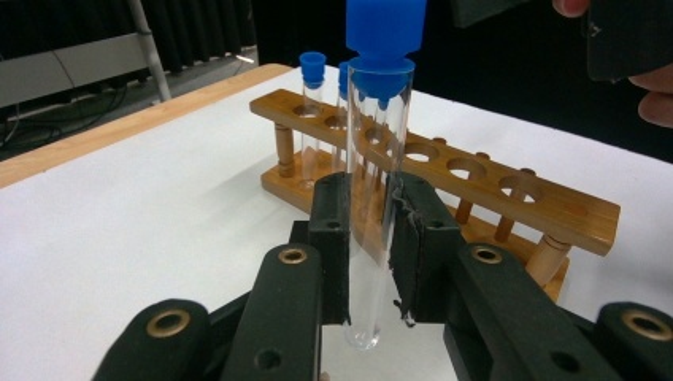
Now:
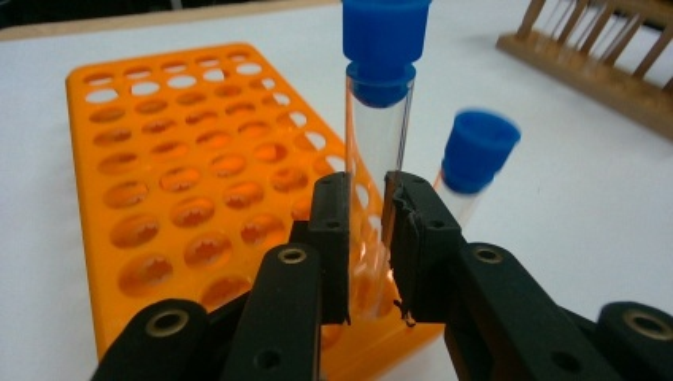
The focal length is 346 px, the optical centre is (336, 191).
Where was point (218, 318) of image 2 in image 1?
on the gripper
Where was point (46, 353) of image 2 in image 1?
out of view
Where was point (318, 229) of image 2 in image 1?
on the gripper
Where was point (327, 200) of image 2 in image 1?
on the gripper
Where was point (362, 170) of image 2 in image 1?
moved
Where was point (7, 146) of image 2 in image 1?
out of view
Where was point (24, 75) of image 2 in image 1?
out of view
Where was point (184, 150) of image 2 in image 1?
out of view
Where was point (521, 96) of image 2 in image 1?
hidden
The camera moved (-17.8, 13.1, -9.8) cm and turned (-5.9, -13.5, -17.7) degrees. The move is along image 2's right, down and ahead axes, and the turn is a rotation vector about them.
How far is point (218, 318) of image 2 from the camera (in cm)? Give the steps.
In image 1: it moves with the camera, so can't triangulate
Estimated depth ~ 6.7 cm
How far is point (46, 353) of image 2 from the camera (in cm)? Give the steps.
In image 1: out of view, so can't triangulate
Estimated depth ~ 14.8 cm
